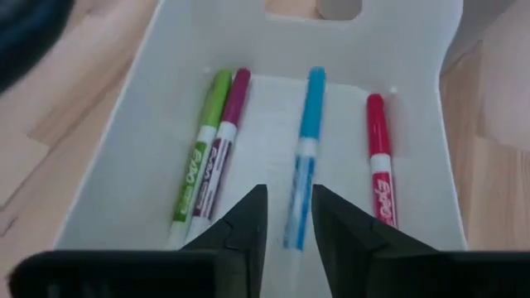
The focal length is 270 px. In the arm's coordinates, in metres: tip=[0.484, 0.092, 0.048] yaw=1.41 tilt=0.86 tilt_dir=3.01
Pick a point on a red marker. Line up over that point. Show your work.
Red marker: at (379, 157)
Going straight down, the gripper lands at: (288, 224)
Offset right in the image ≈ 0.056 m
Offset up in the image ≈ 0.037 m
Image right, in the arm's axes = (cos(yaw), sin(yaw)) = (cos(1.41), sin(1.41)) = (0.160, 0.987)
Image up, in the arm's axes = (-sin(yaw), cos(yaw)) = (-0.987, 0.160)
Move = offset right × image right + offset up × image up = 0.056 × (0.160, 0.987) + 0.037 × (-0.987, 0.160) = (-0.028, 0.061) m
Target = tip + move = (0.484, 0.092) + (-0.028, 0.061) = (0.456, 0.153) m
Distance to move = √((-0.028)² + 0.061²) = 0.067 m
Lined up to begin with (within 0.02 m)? 0.067 ≥ 0.02, so no
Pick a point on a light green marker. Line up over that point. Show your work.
Light green marker: at (199, 161)
Going straight down, the gripper lands at: (288, 224)
Offset right in the image ≈ -0.051 m
Offset up in the image ≈ 0.036 m
Image right, in the arm's axes = (cos(yaw), sin(yaw)) = (cos(1.41), sin(1.41)) = (0.160, 0.987)
Image up, in the arm's axes = (-sin(yaw), cos(yaw)) = (-0.987, 0.160)
Move = offset right × image right + offset up × image up = -0.051 × (0.160, 0.987) + 0.036 × (-0.987, 0.160) = (-0.044, -0.045) m
Target = tip + move = (0.484, 0.092) + (-0.044, -0.045) = (0.440, 0.047) m
Distance to move = √((-0.044)² + (-0.045)²) = 0.063 m
Lined up to begin with (within 0.02 m)? 0.063 ≥ 0.02, so no
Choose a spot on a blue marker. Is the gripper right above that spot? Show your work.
Blue marker: at (305, 157)
Going straight down, the gripper lands at: (288, 224)
Offset right in the image ≈ 0.012 m
Offset up in the image ≈ 0.038 m
Image right, in the arm's axes = (cos(yaw), sin(yaw)) = (cos(1.41), sin(1.41)) = (0.160, 0.987)
Image up, in the arm's axes = (-sin(yaw), cos(yaw)) = (-0.987, 0.160)
Move = offset right × image right + offset up × image up = 0.012 × (0.160, 0.987) + 0.038 × (-0.987, 0.160) = (-0.036, 0.018) m
Target = tip + move = (0.484, 0.092) + (-0.036, 0.018) = (0.448, 0.110) m
Distance to move = √((-0.036)² + 0.018²) = 0.040 m
Lined up (within 0.02 m)? 0.040 ≥ 0.02, so no
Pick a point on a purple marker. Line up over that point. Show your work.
Purple marker: at (221, 144)
Going straight down, the gripper lands at: (288, 224)
Offset right in the image ≈ -0.038 m
Offset up in the image ≈ 0.047 m
Image right, in the arm's axes = (cos(yaw), sin(yaw)) = (cos(1.41), sin(1.41)) = (0.160, 0.987)
Image up, in the arm's axes = (-sin(yaw), cos(yaw)) = (-0.987, 0.160)
Move = offset right × image right + offset up × image up = -0.038 × (0.160, 0.987) + 0.047 × (-0.987, 0.160) = (-0.052, -0.030) m
Target = tip + move = (0.484, 0.092) + (-0.052, -0.030) = (0.432, 0.062) m
Distance to move = √((-0.052)² + (-0.030)²) = 0.060 m
Lined up to begin with (within 0.02 m)? 0.060 ≥ 0.02, so no
